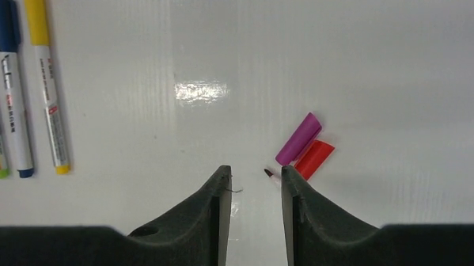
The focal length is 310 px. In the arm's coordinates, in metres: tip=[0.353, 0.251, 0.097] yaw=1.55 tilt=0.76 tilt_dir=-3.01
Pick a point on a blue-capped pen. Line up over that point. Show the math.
Blue-capped pen: pixel (17, 128)
Spot straight below the gripper: (273, 145)
Error right in the image ≈ -0.201 m
Error up in the image ≈ 0.012 m
Image right, in the arm's axes = (cos(yaw), sin(yaw)) = (cos(1.55), sin(1.55)) = (0.021, 1.000)
Image up, in the arm's axes = (-sin(yaw), cos(yaw)) = (-1.000, 0.021)
Move = error right · image right + error up · image up = -0.201 · (0.021, 1.000) + 0.012 · (-1.000, 0.021) = (-0.016, -0.201) m
Goal = tip + move = (0.353, 0.251) + (-0.016, -0.201) = (0.337, 0.050) m
Length of the move = √((-0.016)² + (-0.201)²) = 0.202 m
Lined up already (within 0.02 m)? 0.202 ≥ 0.02, so no
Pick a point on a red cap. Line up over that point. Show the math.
Red cap: pixel (319, 150)
Spot straight below the gripper: (273, 145)
Error right in the image ≈ 0.032 m
Error up in the image ≈ -0.002 m
Image right, in the arm's axes = (cos(yaw), sin(yaw)) = (cos(1.55), sin(1.55)) = (0.021, 1.000)
Image up, in the arm's axes = (-sin(yaw), cos(yaw)) = (-1.000, 0.021)
Move = error right · image right + error up · image up = 0.032 · (0.021, 1.000) + (-0.002) · (-1.000, 0.021) = (0.003, 0.032) m
Goal = tip + move = (0.353, 0.251) + (0.003, 0.032) = (0.356, 0.283) m
Length of the move = √(0.003² + 0.032²) = 0.032 m
Lined up already (within 0.02 m)? 0.032 ≥ 0.02, so no
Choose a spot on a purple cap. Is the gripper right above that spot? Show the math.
Purple cap: pixel (306, 132)
Spot straight below the gripper: (273, 145)
Error right in the image ≈ 0.024 m
Error up in the image ≈ 0.010 m
Image right, in the arm's axes = (cos(yaw), sin(yaw)) = (cos(1.55), sin(1.55)) = (0.021, 1.000)
Image up, in the arm's axes = (-sin(yaw), cos(yaw)) = (-1.000, 0.021)
Move = error right · image right + error up · image up = 0.024 · (0.021, 1.000) + 0.010 · (-1.000, 0.021) = (-0.009, 0.024) m
Goal = tip + move = (0.353, 0.251) + (-0.009, 0.024) = (0.344, 0.275) m
Length of the move = √((-0.009)² + 0.024²) = 0.026 m
Lined up (within 0.02 m)? 0.026 ≥ 0.02, so no
